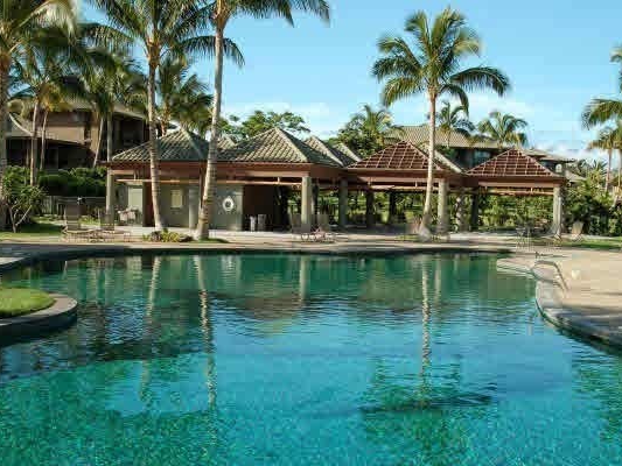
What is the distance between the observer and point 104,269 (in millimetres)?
17824

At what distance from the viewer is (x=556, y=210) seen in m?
32.3

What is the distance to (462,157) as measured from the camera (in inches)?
2234

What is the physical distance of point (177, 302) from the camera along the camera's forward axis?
13.5 metres

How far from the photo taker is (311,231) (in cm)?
3010

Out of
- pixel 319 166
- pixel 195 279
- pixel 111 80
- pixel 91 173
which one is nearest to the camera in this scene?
pixel 195 279

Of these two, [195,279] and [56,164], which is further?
[56,164]

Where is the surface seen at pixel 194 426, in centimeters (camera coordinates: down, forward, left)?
(180, 700, 108)

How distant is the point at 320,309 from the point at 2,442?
7.30 meters

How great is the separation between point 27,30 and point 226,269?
9.49 m

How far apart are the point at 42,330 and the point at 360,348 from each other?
4258mm

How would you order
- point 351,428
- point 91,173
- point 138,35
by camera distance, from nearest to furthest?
point 351,428 → point 138,35 → point 91,173

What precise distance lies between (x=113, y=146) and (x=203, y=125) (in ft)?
20.7

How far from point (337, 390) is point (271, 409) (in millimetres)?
967

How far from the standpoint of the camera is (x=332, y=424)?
7.11 meters

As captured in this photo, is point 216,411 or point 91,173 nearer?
point 216,411

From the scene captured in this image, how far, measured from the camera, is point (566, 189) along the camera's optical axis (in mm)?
38646

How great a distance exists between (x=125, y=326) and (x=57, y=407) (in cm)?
378

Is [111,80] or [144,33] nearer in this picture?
[144,33]

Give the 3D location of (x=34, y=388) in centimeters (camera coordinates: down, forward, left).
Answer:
(163, 794, 289)

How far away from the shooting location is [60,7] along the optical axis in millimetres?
20216

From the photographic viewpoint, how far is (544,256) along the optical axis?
23.2 meters

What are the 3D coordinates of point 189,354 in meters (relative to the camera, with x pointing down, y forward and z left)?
(1.55, 9.58, 1.54)
